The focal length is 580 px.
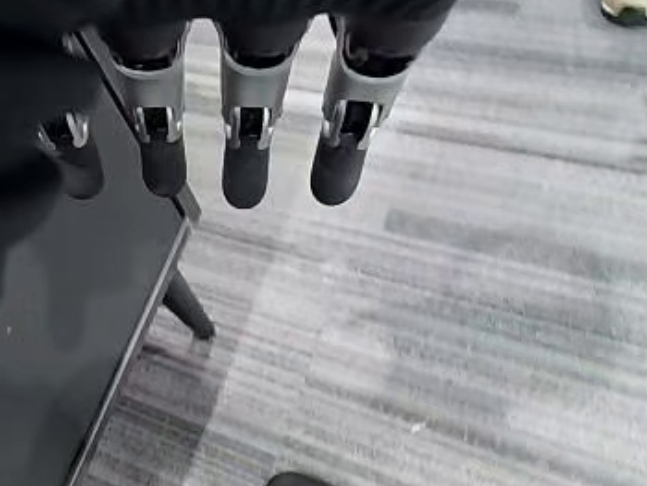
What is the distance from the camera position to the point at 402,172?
28.05 inches

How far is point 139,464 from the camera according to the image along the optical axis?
57.2 centimetres

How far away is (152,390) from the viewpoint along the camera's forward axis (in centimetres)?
60.9

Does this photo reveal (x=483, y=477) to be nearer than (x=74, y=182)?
No

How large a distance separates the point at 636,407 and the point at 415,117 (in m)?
0.383

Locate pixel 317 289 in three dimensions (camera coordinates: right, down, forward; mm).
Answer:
(-7, 52, 653)

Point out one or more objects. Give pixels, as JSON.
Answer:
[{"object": "grey striped floor", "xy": [527, 316]}]

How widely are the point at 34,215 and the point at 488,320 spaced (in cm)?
60.3

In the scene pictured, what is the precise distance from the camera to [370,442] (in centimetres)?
57.2

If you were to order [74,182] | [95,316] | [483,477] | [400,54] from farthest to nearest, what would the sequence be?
[483,477]
[95,316]
[74,182]
[400,54]

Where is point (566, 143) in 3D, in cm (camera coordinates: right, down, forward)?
(25.3, -10.1, 71.2)

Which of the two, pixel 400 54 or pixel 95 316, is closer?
pixel 400 54

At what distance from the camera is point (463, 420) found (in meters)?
0.579

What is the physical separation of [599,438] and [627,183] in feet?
0.878

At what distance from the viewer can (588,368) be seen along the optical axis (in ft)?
1.959

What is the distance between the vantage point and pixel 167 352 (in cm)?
62.9

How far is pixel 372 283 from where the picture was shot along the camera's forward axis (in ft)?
2.135

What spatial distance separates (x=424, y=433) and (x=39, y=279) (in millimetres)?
417
